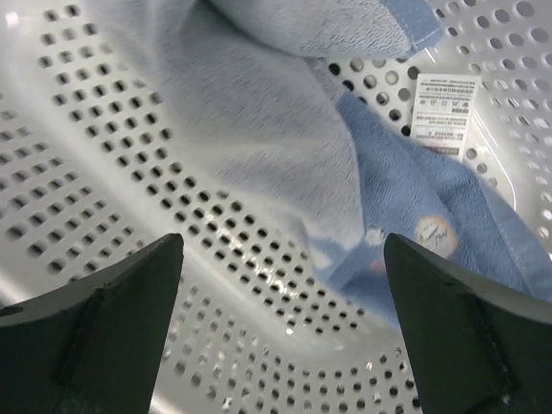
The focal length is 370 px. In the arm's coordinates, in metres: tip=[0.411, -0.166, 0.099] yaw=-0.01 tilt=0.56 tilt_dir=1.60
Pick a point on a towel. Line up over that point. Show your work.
Towel: pixel (229, 37)
Spot straight below the gripper: (285, 209)
Gap right in the image ≈ -0.023 m
Gap up in the image ≈ 0.080 m
Image right, in the arm's axes = (cos(yaw), sin(yaw)) = (cos(-0.01), sin(-0.01)) = (1.000, -0.010)
Image up, in the arm's axes = (-sin(yaw), cos(yaw)) = (0.010, 1.000)
Move = gap right * image right + gap up * image up = -0.023 * (1.000, -0.010) + 0.080 * (0.010, 1.000) = (-0.022, 0.080) m
New position = tip + move = (0.411, -0.166) + (-0.022, 0.080) = (0.389, -0.086) m
Distance to move = sqrt((-0.022)^2 + 0.080^2) = 0.083 m
Lined up to begin with (within 0.02 m)? 0.083 >= 0.02, so no
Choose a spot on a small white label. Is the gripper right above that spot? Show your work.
Small white label: pixel (445, 97)
Spot straight below the gripper: (285, 209)
Gap right in the image ≈ 0.084 m
Gap up in the image ≈ 0.053 m
Image right, in the arm's axes = (cos(yaw), sin(yaw)) = (cos(-0.01), sin(-0.01)) = (1.000, -0.010)
Image up, in the arm's axes = (-sin(yaw), cos(yaw)) = (0.010, 1.000)
Move = gap right * image right + gap up * image up = 0.084 * (1.000, -0.010) + 0.053 * (0.010, 1.000) = (0.085, 0.052) m
New position = tip + move = (0.411, -0.166) + (0.085, 0.052) = (0.496, -0.114) m
Distance to move = sqrt(0.085^2 + 0.052^2) = 0.100 m
Lined up (within 0.02 m)? 0.100 >= 0.02, so no
